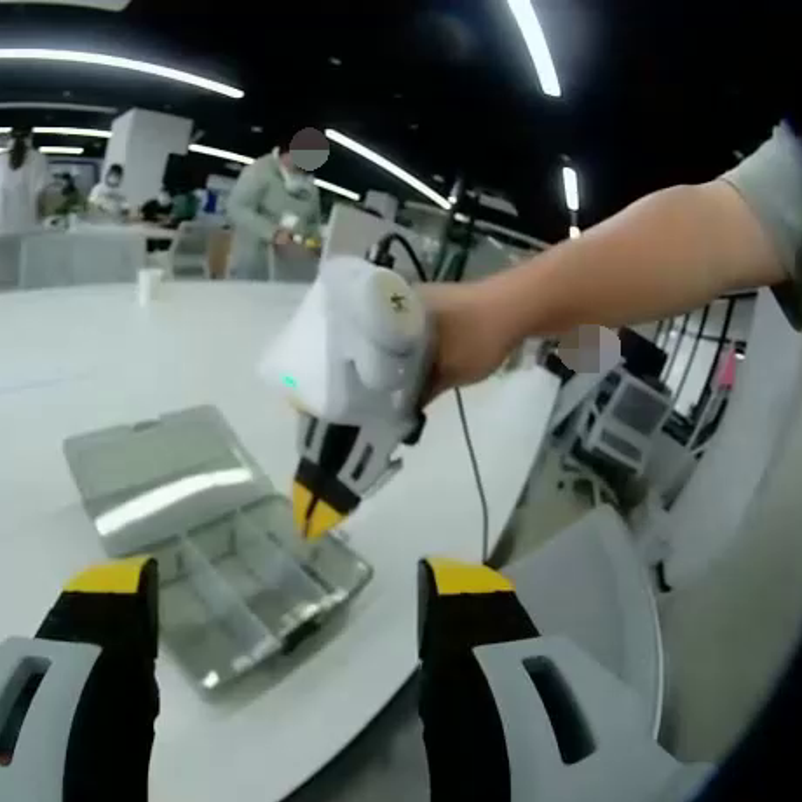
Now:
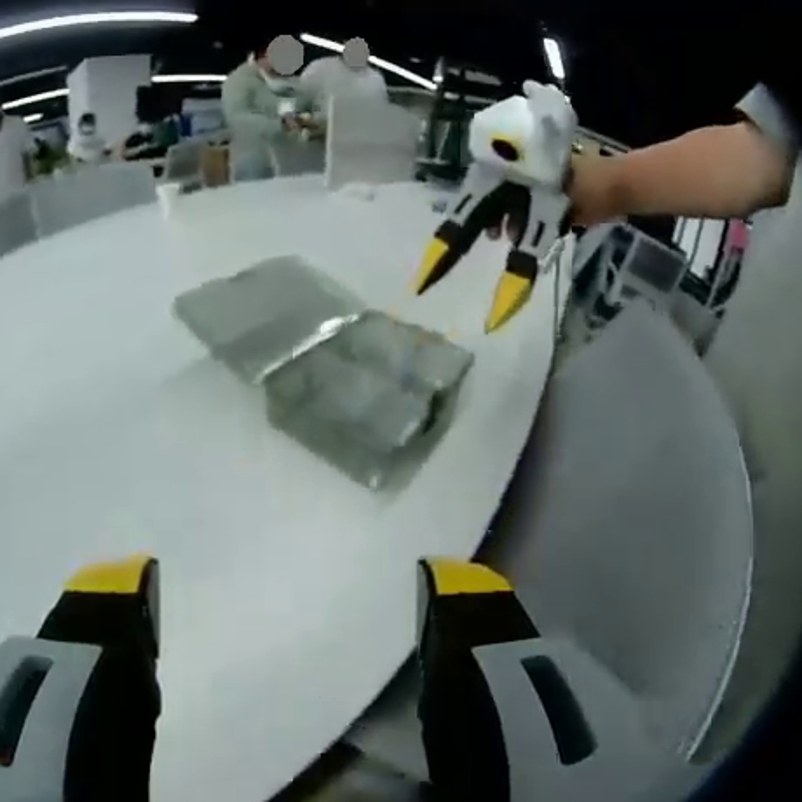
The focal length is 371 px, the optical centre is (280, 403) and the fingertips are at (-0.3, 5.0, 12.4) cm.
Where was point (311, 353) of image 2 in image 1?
[190, 531]
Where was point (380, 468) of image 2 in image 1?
[226, 679]
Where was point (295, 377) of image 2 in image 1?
[168, 554]
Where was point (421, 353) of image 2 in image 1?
[317, 556]
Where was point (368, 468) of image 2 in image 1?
[212, 677]
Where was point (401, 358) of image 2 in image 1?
[292, 558]
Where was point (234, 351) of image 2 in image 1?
[108, 509]
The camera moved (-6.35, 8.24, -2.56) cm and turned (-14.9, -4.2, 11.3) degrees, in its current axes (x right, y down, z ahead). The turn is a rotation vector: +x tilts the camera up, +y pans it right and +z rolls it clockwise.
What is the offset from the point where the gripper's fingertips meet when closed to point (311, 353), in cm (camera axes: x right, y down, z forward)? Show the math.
Same point in image 1: (190, 531)
Lens distortion: too large to triangulate
Estimated depth ~ 30.6 cm
Right of the camera = (x - centre x) * depth / focal length = (311 - 280) * 30.6 / 371 = 2.6 cm
Down from the camera = (y - centre y) * depth / focal length = (353 - 403) * 30.6 / 371 = -4.1 cm
From the fingertips = (right, down, depth) - fingertips = (2.6, -4.1, 30.6) - (-0.3, 5.0, 12.4) = (2.9, -9.1, 18.2) cm
Is that point where the fingertips would close? no
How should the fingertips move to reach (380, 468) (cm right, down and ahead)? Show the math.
Same point in image 1: (226, 679)
Lens distortion: too large to triangulate
Estimated depth ~ 24.1 cm
Right of the camera ~ 6.8 cm
Down from the camera ~ 4.3 cm
From the fingertips = (right, down, depth) - fingertips = (6.8, 4.3, 24.1) - (-0.3, 5.0, 12.4) = (7.1, -0.7, 11.7) cm
Is that point where the fingertips would close? no
